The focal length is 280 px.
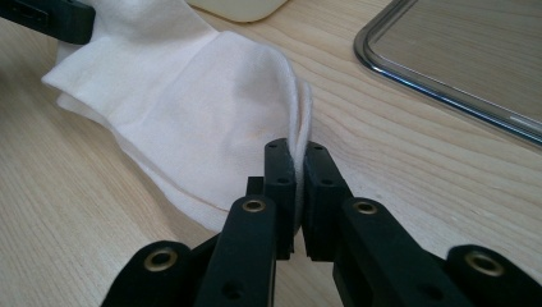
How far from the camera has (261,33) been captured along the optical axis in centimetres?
20.8

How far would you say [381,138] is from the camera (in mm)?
147

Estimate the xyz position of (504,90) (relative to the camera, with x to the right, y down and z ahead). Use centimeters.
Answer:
(13.1, -3.5, 15.5)

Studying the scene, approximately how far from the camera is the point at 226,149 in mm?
127

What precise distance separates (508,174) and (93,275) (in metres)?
0.197

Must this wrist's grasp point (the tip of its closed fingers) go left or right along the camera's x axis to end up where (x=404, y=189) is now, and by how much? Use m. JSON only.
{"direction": "right", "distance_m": 0.054}

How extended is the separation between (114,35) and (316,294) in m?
0.170

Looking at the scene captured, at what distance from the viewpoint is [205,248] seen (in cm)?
6.6

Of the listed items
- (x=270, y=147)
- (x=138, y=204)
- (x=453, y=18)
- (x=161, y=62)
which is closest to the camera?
(x=270, y=147)

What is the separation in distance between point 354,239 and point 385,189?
7.8 cm

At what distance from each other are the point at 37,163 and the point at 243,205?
16.3 centimetres

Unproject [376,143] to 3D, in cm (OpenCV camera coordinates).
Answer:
(5.6, -0.5, 14.6)

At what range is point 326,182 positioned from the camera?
7.8 cm

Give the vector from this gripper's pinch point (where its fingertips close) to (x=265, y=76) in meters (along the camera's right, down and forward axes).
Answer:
(-0.012, -0.046, 0.031)

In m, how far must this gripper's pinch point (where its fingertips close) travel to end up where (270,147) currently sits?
0.019

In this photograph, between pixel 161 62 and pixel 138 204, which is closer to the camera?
pixel 138 204

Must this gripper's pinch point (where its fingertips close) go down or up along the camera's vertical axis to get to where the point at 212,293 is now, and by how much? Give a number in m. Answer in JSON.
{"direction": "down", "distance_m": 0.017}

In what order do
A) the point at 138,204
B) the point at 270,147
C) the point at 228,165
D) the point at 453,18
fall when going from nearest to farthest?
the point at 270,147 < the point at 228,165 < the point at 138,204 < the point at 453,18

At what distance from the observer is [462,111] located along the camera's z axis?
151mm

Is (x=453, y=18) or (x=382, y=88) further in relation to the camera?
(x=453, y=18)

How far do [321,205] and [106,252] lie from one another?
0.112 metres

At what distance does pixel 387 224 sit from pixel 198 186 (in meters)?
0.079

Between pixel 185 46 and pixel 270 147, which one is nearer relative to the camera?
pixel 270 147

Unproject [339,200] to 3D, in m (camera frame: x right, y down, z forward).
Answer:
(0.019, 0.013, 0.075)

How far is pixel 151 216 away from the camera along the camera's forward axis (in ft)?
0.453

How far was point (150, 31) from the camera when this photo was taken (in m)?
0.157

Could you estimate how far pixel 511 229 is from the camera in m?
0.116
